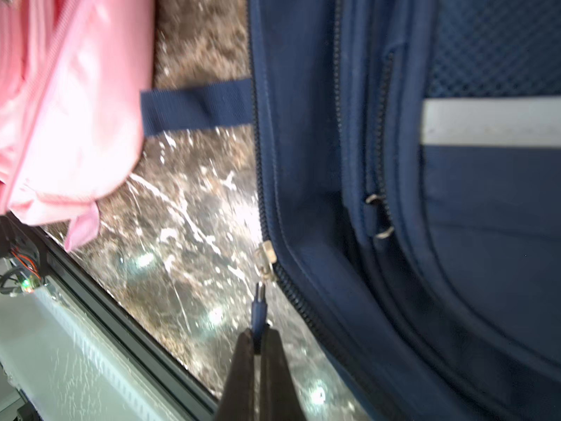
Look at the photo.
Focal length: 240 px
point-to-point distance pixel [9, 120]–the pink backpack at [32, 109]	5.5 cm.
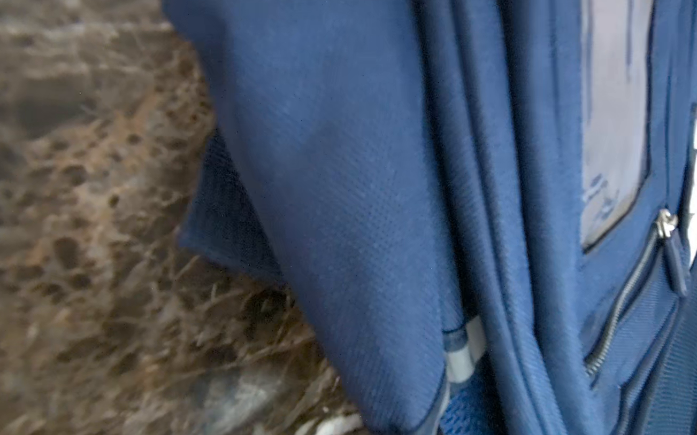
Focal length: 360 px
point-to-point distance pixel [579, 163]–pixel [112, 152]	9.9 cm.
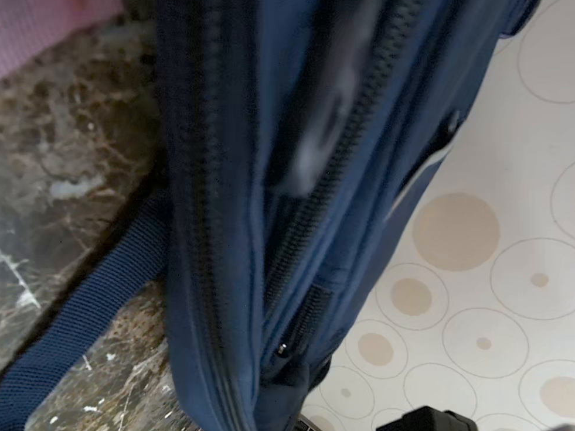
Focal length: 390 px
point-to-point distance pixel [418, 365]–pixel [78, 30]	69.0 cm.
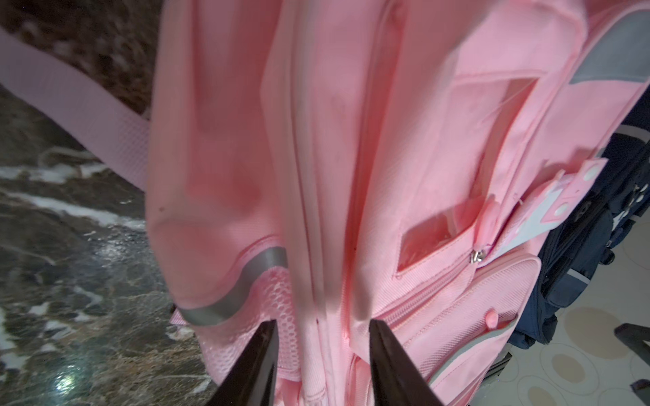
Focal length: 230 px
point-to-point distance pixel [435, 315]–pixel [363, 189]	11.4 cm.
